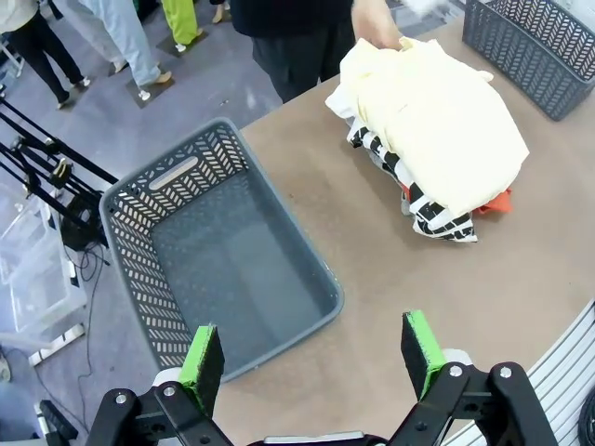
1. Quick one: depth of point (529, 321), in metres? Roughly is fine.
0.39 metres
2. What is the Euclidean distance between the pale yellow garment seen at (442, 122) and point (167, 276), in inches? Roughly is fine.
18 inches
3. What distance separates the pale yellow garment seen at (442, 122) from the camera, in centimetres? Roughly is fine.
37 centimetres
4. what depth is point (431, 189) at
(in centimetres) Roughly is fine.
37 centimetres
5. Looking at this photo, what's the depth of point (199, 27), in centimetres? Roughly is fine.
218 centimetres
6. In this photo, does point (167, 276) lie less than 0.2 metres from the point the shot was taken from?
no
